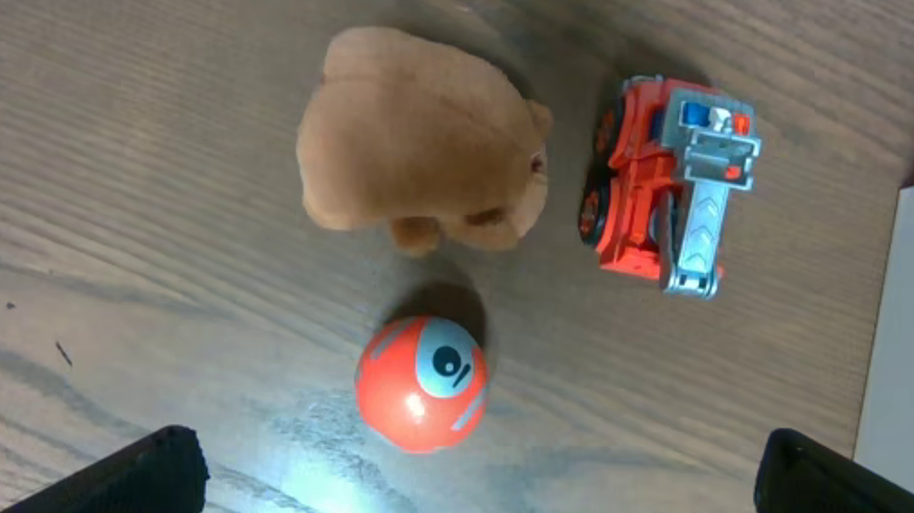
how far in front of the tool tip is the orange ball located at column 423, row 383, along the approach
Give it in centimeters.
11.6 centimeters
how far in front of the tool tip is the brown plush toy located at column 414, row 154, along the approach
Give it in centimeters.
13.8 centimeters
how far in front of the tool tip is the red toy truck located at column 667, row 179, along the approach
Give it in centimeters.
16.0 centimeters
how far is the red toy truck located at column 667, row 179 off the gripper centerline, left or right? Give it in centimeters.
8.1 centimeters to the right
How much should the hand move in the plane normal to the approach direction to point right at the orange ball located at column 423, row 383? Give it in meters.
0.019 meters to the left, 0.078 meters down
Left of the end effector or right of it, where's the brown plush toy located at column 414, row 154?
left
